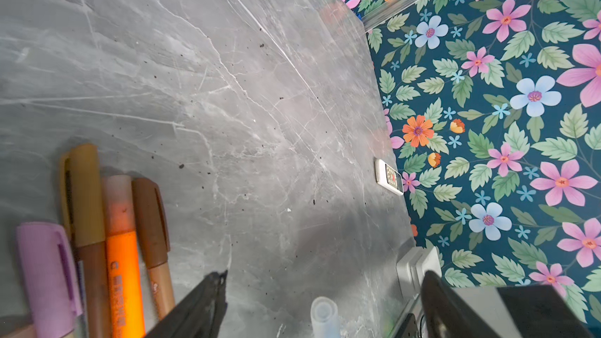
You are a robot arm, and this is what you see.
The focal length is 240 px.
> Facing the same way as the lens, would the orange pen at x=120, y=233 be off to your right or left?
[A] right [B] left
[B]
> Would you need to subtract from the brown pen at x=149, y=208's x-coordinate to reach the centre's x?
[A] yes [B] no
[B]
